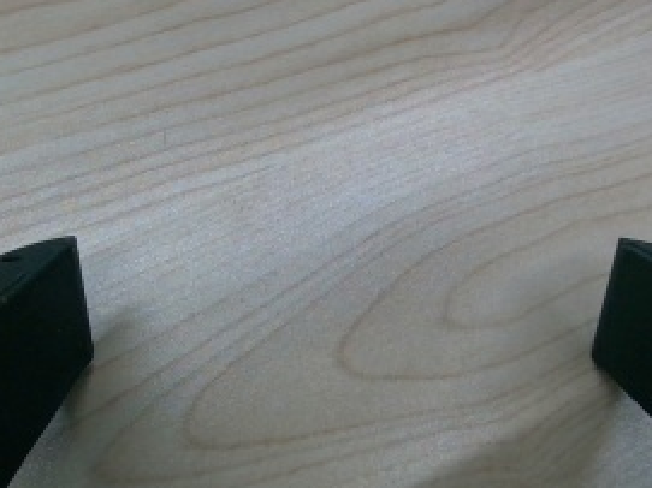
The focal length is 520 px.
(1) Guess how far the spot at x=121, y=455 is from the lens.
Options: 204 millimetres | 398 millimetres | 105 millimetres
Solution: 105 millimetres
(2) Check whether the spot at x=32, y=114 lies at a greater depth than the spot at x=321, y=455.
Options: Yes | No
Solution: Yes
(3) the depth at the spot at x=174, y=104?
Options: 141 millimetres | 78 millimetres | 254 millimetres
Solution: 141 millimetres
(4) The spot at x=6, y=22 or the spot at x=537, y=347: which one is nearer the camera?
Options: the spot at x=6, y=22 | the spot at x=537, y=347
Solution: the spot at x=537, y=347
